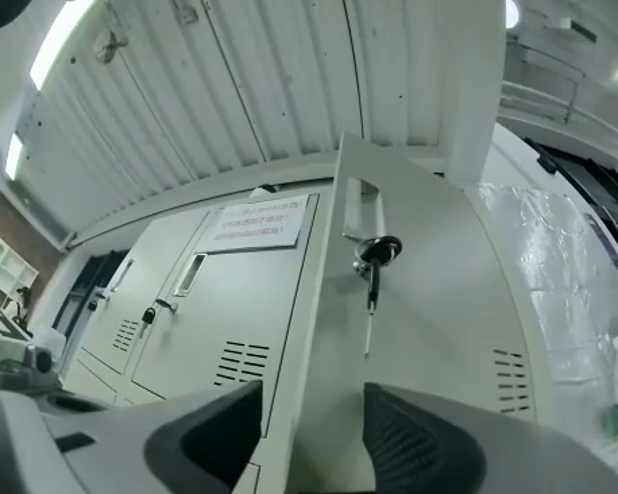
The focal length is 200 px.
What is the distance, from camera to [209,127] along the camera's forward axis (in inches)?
54.46

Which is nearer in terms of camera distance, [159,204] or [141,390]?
[141,390]

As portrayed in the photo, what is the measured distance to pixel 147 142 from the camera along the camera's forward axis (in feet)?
4.83

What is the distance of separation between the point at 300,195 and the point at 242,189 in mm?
1236

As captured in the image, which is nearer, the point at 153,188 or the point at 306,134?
the point at 306,134

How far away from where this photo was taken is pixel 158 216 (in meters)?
1.80

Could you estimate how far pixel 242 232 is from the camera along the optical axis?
0.40 m

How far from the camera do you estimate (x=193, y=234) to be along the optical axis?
457mm

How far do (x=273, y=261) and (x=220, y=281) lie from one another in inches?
3.84

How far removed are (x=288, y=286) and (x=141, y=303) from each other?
1.090ft

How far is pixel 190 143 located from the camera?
4.885 ft

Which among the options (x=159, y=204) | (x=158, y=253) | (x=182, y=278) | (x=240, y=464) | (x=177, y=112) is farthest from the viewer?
(x=159, y=204)

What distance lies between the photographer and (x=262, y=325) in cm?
24.9

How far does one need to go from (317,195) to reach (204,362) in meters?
0.37

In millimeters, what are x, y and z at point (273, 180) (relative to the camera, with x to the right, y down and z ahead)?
(-252, -480, 1445)

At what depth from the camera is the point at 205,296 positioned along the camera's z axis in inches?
12.21

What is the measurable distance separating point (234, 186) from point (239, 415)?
1.65m

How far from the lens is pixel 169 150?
5.025ft

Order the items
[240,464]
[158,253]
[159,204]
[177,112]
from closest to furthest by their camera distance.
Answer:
[240,464] < [158,253] < [177,112] < [159,204]

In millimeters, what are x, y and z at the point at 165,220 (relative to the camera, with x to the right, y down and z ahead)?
(-447, -97, 572)

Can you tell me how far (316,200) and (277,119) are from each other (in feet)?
3.96

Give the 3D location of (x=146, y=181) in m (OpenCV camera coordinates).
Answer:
(-1.664, -0.741, 1.798)
